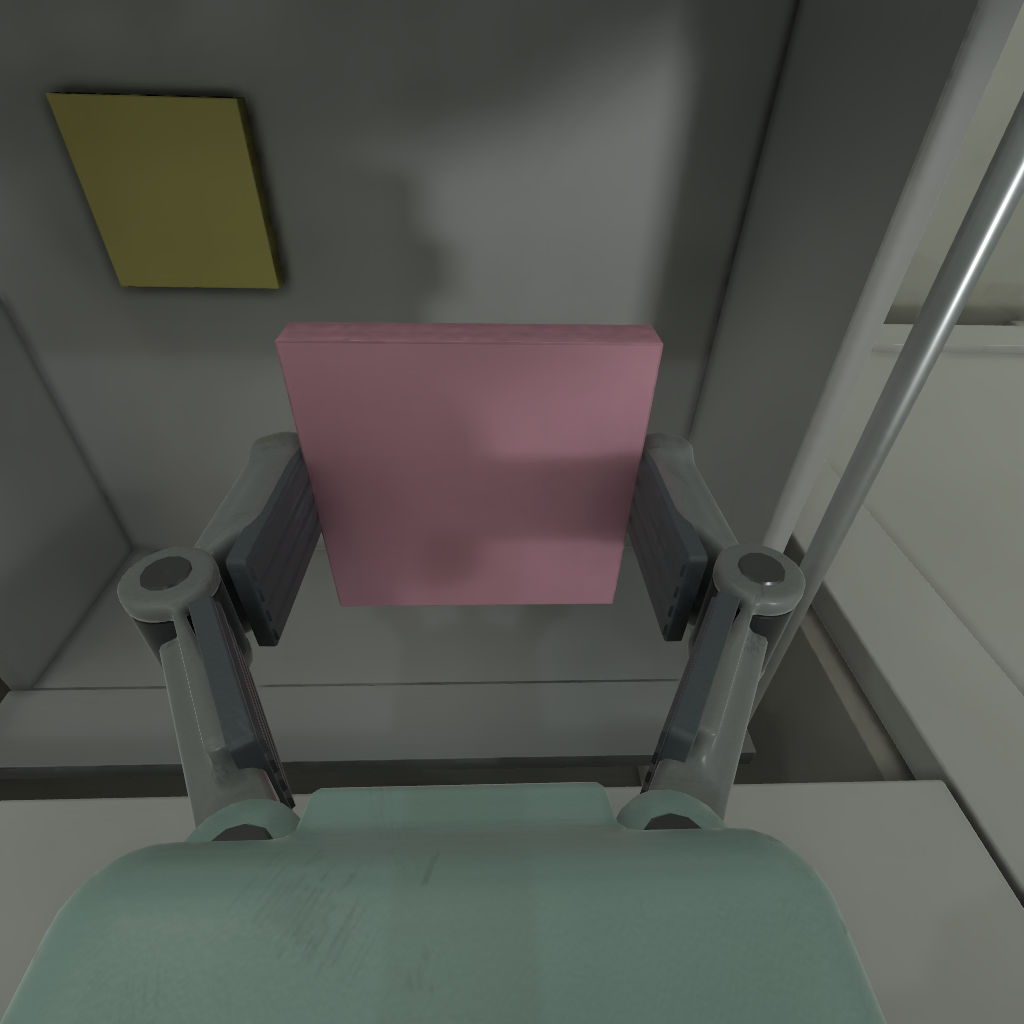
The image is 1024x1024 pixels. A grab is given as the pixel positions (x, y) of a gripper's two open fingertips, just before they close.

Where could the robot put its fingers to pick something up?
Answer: [[81, 196], [281, 198]]

